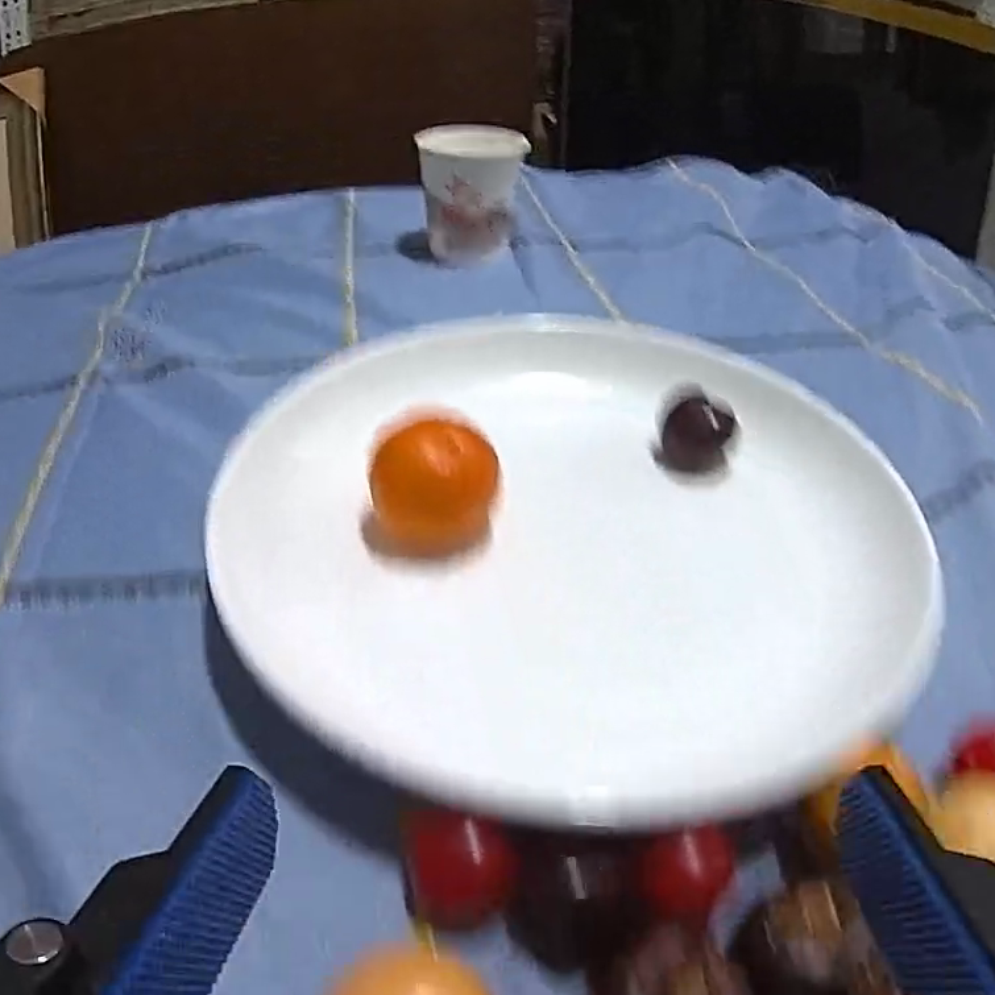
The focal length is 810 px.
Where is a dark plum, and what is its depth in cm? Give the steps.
Location: (695, 430)
Opposite edges: (682, 475), (708, 396)
Size in the image = sqrt((708 - 682)^2 + (475 - 396)^2) = 83 px
True size: about 3.5 cm
Depth = focal length * true size / size in the image = 810 * 3.5 / 83 = 34.2 cm
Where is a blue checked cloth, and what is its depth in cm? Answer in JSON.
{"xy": [40, 542], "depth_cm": 28.8}
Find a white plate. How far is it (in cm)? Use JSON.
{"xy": [633, 647], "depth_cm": 26.6}
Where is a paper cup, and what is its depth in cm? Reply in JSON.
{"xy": [471, 195], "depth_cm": 47.4}
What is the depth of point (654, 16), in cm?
109.9
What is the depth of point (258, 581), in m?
0.24
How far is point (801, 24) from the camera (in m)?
1.16
